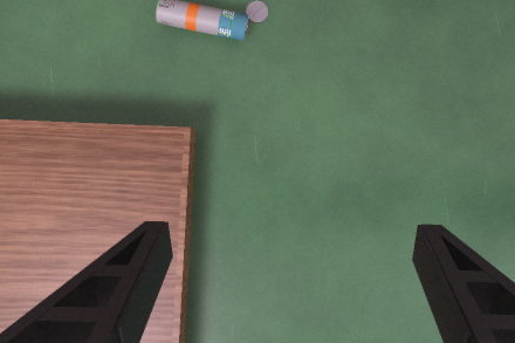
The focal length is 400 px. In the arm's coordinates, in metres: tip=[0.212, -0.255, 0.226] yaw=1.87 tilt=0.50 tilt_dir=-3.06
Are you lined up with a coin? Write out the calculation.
Coin: at (256, 12)
Spot straight below the gripper: (258, 178)
Gap right in the image ≈ -0.003 m
Gap up in the image ≈ 0.138 m
Image right, in the arm's axes = (cos(yaw), sin(yaw)) = (cos(1.87), sin(1.87)) = (-0.295, 0.956)
Image up, in the arm's axes = (-sin(yaw), cos(yaw)) = (-0.956, -0.295)
Move = gap right × image right + gap up × image up = -0.003 × (-0.295, 0.956) + 0.138 × (-0.956, -0.295) = (-0.131, -0.044) m
Target = tip + move = (0.212, -0.255) + (-0.131, -0.044) = (0.081, -0.299) m
Distance to move = √((-0.131)² + (-0.044)²) = 0.138 m
Lined up (within 0.02 m)? 0.138 ≥ 0.02, so no
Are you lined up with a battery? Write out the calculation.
Battery: at (201, 19)
Spot straight below the gripper: (258, 178)
Gap right in the image ≈ -0.046 m
Gap up in the image ≈ 0.124 m
Image right, in the arm's axes = (cos(yaw), sin(yaw)) = (cos(1.87), sin(1.87)) = (-0.295, 0.956)
Image up, in the arm's axes = (-sin(yaw), cos(yaw)) = (-0.956, -0.295)
Move = gap right × image right + gap up × image up = -0.046 × (-0.295, 0.956) + 0.124 × (-0.956, -0.295) = (-0.105, -0.081) m
Target = tip + move = (0.212, -0.255) + (-0.105, -0.081) = (0.107, -0.336) m
Distance to move = √((-0.105)² + (-0.081)²) = 0.133 m
Lined up (within 0.02 m)? 0.133 ≥ 0.02, so no
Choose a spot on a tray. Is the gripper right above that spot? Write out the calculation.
Tray: at (80, 211)
Spot straight below the gripper: (258, 178)
Gap right in the image ≈ -0.137 m
Gap up in the image ≈ -0.026 m
Image right, in the arm's axes = (cos(yaw), sin(yaw)) = (cos(1.87), sin(1.87)) = (-0.295, 0.956)
Image up, in the arm's axes = (-sin(yaw), cos(yaw)) = (-0.956, -0.295)
Move = gap right × image right + gap up × image up = -0.137 × (-0.295, 0.956) + (-0.026) × (-0.956, -0.295) = (0.065, -0.123) m
Target = tip + move = (0.212, -0.255) + (0.065, -0.123) = (0.277, -0.378) m
Distance to move = √(0.065² + (-0.123)²) = 0.139 m
Lined up (within 0.02 m)? 0.139 ≥ 0.02, so no
